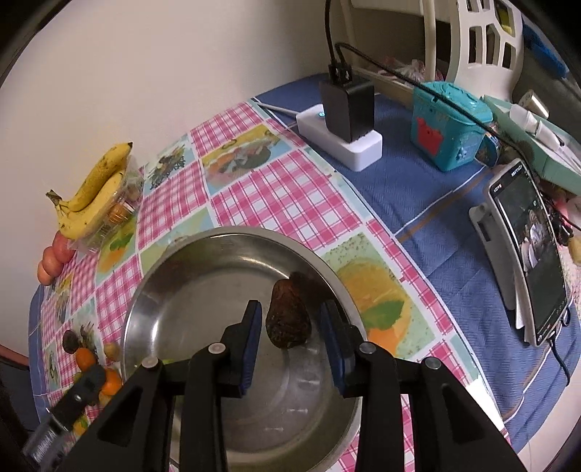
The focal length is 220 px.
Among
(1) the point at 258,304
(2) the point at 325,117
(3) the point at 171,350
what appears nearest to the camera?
(1) the point at 258,304

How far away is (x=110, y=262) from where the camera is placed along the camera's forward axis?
0.26m

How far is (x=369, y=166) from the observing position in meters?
0.22

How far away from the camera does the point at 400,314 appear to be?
154mm

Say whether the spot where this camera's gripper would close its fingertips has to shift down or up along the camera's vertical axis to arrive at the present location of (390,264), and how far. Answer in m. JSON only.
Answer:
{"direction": "up", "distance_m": 0.024}

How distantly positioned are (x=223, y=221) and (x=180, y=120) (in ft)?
0.96

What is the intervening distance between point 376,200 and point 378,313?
10.6 cm

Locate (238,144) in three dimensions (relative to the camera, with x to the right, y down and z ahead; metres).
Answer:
(-0.075, -0.156, 0.300)

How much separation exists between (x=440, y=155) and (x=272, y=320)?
0.24 metres

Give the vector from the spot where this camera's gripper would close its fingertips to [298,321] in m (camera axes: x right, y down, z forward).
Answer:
(0.005, 0.012, 0.018)

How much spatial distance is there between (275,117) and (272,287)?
27.3cm

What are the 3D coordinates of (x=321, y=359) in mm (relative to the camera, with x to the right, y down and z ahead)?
(25, 85, 155)

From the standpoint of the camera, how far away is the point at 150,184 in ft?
1.08

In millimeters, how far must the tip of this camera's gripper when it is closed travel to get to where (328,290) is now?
33

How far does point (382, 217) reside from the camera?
0.19 m

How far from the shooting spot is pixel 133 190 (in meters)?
0.30

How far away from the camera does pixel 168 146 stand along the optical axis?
367mm

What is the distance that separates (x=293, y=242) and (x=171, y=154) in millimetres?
335

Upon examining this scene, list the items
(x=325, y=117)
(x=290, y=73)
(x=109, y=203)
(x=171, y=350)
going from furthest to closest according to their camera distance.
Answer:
(x=290, y=73)
(x=109, y=203)
(x=325, y=117)
(x=171, y=350)

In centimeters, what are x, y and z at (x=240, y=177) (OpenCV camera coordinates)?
(-5.8, -8.5, 24.9)

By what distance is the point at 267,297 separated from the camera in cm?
18.9

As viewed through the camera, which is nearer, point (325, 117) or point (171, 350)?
point (171, 350)

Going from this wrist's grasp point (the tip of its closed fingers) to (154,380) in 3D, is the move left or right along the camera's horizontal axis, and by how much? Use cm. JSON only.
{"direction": "left", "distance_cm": 4.6}

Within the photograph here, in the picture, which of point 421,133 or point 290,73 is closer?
point 421,133

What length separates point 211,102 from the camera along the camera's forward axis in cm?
34.9

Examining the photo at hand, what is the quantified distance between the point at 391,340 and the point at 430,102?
22.5 cm

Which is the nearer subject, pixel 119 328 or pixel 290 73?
pixel 119 328
